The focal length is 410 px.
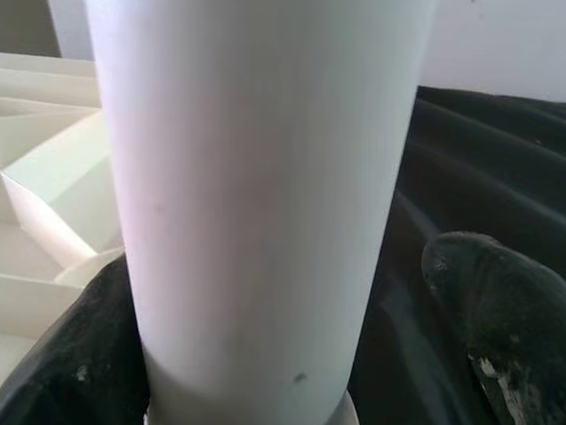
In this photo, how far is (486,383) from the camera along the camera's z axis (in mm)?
74

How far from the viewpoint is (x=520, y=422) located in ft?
0.213

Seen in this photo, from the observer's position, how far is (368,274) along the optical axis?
0.219ft

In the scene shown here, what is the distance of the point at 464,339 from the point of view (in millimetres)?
81

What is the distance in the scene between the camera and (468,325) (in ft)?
0.258

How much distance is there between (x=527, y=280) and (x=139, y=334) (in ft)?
0.219

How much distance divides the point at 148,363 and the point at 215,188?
35 mm

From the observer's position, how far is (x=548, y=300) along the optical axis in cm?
6.5

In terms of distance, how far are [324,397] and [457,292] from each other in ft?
0.118

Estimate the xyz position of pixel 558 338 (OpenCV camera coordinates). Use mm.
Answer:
(41, 19, 61)

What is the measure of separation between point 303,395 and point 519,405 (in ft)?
0.114

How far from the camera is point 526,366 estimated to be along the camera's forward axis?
0.209 feet

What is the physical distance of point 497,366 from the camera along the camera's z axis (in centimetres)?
7.0

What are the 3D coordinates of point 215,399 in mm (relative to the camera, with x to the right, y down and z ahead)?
(-10, 29, 62)

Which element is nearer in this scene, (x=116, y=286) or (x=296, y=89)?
(x=296, y=89)

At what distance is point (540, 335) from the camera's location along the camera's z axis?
2.48 inches

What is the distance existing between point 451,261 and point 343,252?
0.041 meters

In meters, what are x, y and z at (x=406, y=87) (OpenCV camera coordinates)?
(0.017, -0.017, 0.055)

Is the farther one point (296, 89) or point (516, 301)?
point (516, 301)

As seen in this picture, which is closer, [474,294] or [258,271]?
[258,271]

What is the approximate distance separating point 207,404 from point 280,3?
0.187 ft
